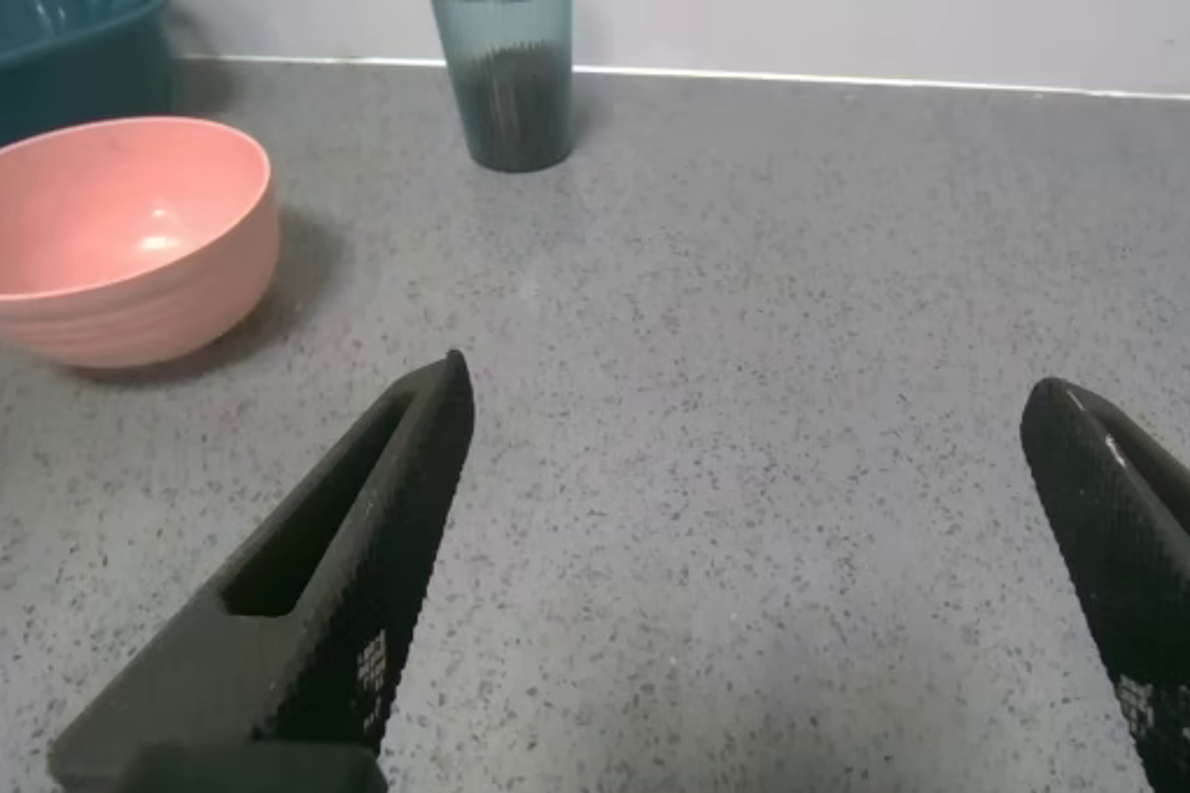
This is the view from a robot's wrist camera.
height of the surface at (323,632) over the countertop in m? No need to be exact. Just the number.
0.18
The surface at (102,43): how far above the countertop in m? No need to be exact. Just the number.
0.08
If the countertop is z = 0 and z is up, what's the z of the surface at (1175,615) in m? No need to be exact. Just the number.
0.18
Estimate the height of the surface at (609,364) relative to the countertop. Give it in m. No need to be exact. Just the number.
0.00
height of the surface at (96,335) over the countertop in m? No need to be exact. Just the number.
0.04
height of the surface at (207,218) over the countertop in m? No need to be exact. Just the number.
0.03
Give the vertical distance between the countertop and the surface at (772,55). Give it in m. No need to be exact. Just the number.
0.02
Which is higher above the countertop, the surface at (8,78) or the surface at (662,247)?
surface at (8,78)
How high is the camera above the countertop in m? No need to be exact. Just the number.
0.25
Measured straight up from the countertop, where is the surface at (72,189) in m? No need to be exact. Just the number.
0.05
